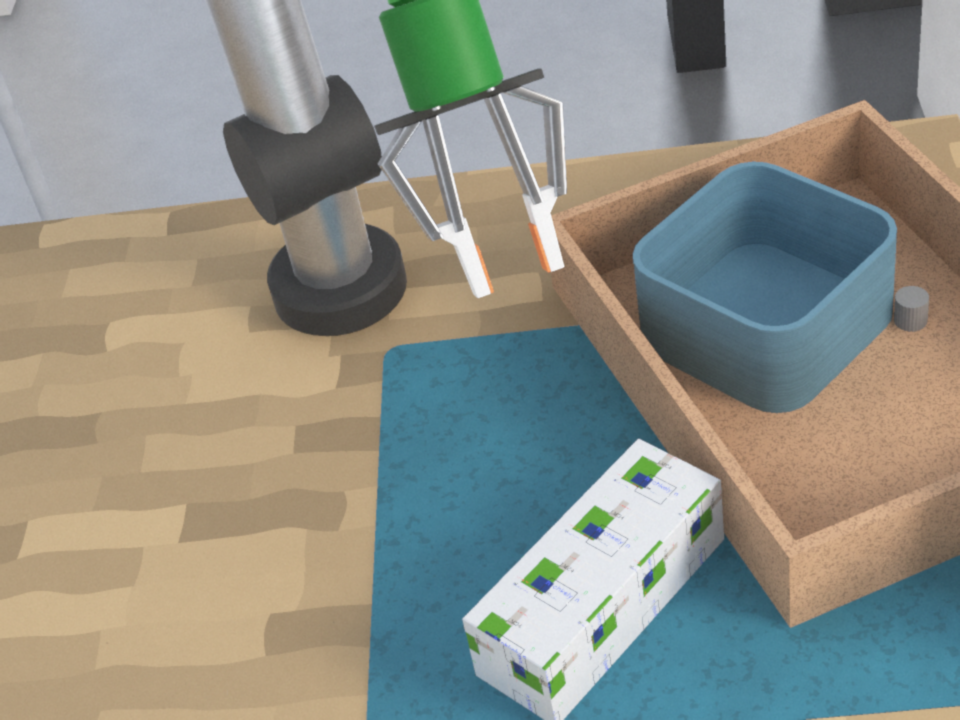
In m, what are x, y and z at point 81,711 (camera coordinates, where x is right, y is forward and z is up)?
(-0.277, 1.124, -0.244)

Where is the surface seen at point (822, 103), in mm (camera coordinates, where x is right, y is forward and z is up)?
(550, 2599, 412)

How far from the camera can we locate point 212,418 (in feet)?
4.318

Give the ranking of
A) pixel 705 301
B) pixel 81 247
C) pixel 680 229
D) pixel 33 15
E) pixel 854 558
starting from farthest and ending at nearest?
pixel 33 15
pixel 81 247
pixel 680 229
pixel 705 301
pixel 854 558

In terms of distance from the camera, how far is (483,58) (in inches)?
37.17

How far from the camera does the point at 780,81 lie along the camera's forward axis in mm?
2657

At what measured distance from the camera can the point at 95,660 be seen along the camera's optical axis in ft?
3.788

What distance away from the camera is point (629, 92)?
2695 millimetres

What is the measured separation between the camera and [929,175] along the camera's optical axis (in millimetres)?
1293

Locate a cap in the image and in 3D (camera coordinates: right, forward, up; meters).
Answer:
(911, 308), at (0.335, 1.254, 0.040)

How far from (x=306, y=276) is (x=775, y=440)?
1.365 feet

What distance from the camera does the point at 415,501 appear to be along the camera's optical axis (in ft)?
4.001

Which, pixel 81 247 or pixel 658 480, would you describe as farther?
pixel 81 247

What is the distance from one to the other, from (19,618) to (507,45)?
185.6cm

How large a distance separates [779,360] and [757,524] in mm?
161

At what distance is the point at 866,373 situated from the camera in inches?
49.01

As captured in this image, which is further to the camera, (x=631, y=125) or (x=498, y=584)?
(x=631, y=125)

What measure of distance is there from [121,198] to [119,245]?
122.0 cm
